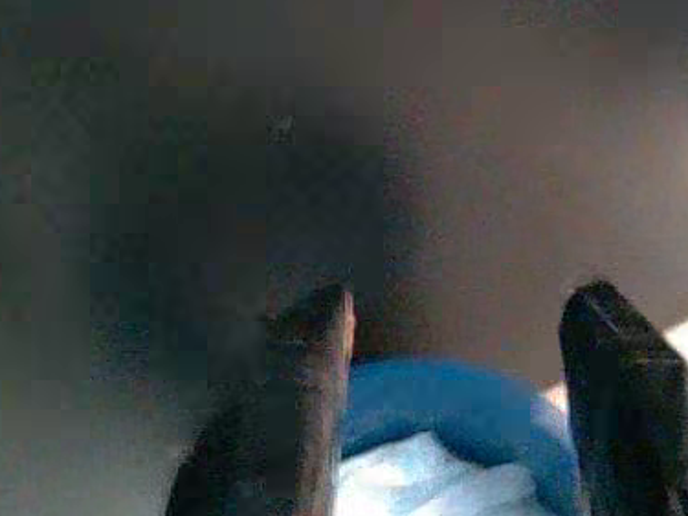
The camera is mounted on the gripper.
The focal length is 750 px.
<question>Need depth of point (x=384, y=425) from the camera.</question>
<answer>525 millimeters</answer>
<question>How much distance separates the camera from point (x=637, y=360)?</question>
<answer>80 millimeters</answer>
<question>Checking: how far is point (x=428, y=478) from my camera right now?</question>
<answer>530 millimeters</answer>
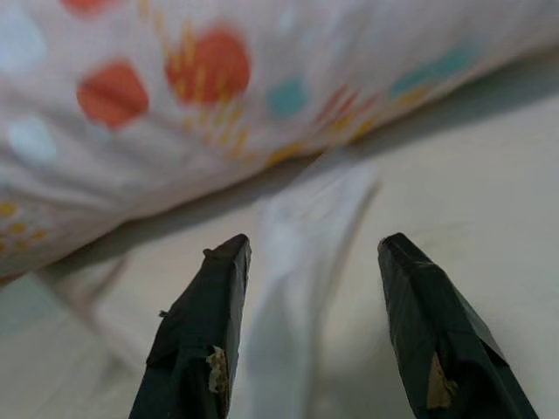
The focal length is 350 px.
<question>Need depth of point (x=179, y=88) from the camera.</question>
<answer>152 millimeters</answer>
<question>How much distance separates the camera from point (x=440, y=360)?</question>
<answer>66 millimeters</answer>
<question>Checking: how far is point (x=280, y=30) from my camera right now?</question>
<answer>140 millimeters</answer>
